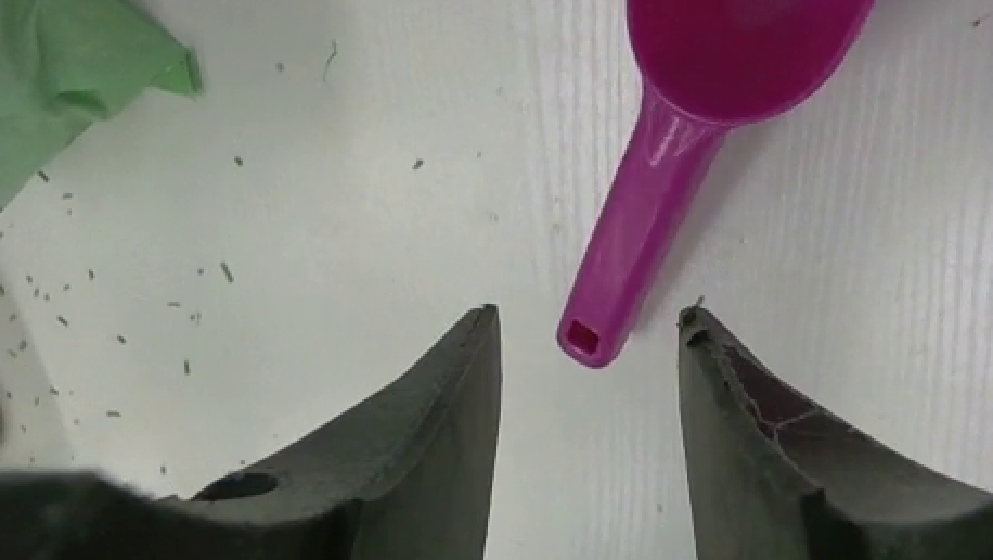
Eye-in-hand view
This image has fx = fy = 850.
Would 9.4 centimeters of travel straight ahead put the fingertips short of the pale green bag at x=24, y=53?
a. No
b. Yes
b
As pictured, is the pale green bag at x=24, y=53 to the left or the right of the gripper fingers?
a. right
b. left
b
